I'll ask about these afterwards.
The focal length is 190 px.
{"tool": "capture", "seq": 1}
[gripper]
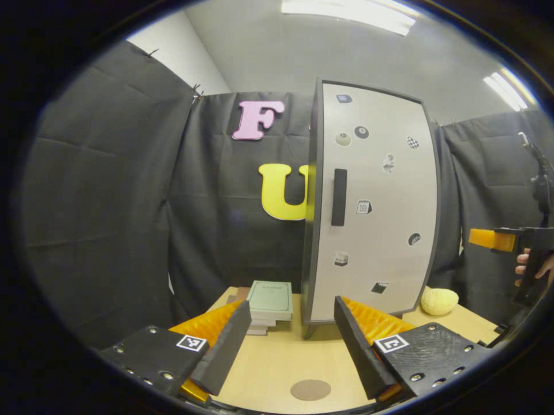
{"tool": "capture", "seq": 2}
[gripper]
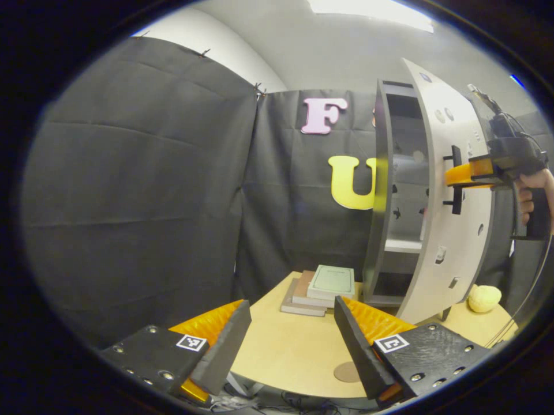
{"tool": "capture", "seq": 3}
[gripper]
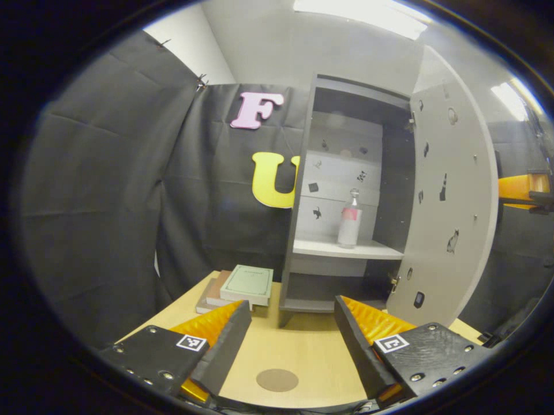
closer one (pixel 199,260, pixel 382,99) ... pixel 382,99
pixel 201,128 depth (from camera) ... 93 cm
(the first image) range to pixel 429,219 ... 39 cm
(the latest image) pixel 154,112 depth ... 68 cm
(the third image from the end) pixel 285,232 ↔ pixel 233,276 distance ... 40 cm
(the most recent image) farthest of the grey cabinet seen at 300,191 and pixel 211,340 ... the grey cabinet seen at 300,191
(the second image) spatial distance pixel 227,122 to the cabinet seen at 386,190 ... 91 cm
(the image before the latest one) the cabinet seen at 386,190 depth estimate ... 43 cm
